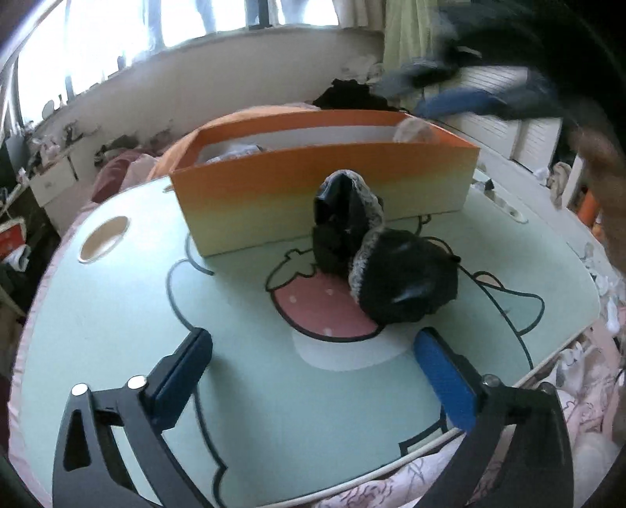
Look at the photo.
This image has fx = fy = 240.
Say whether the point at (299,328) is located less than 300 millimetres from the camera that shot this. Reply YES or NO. YES
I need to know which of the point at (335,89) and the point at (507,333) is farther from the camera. From the camera's viewpoint, the farther of the point at (335,89) and the point at (507,333) is the point at (335,89).
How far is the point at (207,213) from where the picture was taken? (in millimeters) The camera sees the point at (207,213) at a depth of 149 millimetres.
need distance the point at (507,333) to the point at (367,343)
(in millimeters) The actual distance between the point at (507,333) and the point at (367,343) is close to 96 millimetres.
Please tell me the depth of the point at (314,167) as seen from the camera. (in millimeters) The point at (314,167) has a depth from the camera of 147 millimetres.
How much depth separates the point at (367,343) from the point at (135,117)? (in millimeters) The front-to-back separation from the point at (367,343) back to the point at (135,117) is 826 millimetres.
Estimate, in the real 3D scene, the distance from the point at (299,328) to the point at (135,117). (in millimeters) In the real scene, the point at (299,328) and the point at (135,117) are separated by 1601 millimetres, point to point.
